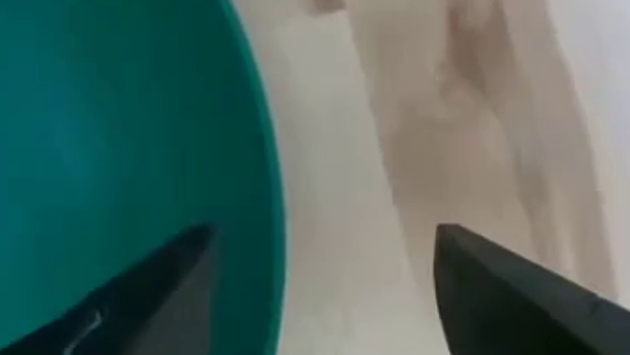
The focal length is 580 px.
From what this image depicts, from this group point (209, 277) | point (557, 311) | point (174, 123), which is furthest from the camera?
point (174, 123)

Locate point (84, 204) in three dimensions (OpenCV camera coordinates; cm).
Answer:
(-6.0, 0.7, 15.0)

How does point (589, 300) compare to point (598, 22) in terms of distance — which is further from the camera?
point (598, 22)

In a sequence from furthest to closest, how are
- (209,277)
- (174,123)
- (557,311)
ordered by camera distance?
(174,123), (209,277), (557,311)

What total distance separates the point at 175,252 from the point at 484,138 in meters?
0.102

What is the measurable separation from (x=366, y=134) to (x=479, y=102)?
0.033m

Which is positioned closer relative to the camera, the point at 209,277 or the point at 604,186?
the point at 209,277

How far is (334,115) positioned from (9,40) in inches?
3.48

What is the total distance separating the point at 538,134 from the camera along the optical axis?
0.535ft

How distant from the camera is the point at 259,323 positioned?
5.30 inches

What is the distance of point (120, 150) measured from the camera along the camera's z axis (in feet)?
0.492

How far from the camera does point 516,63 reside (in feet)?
0.532

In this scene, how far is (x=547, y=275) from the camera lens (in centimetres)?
8.4

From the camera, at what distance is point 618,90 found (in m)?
0.165

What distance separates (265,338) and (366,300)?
0.120ft

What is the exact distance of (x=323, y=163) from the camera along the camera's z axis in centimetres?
15.8

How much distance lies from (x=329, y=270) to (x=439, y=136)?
0.047 metres

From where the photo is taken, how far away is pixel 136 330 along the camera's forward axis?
66 millimetres

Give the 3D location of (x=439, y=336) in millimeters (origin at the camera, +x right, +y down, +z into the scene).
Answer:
(34, 43, 162)

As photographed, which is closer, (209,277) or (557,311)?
(557,311)

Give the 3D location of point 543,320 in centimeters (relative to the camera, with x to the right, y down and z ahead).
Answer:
(2.8, 1.7, 7.2)

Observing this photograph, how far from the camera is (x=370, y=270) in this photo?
0.160 meters

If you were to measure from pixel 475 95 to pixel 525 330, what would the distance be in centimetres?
9.6
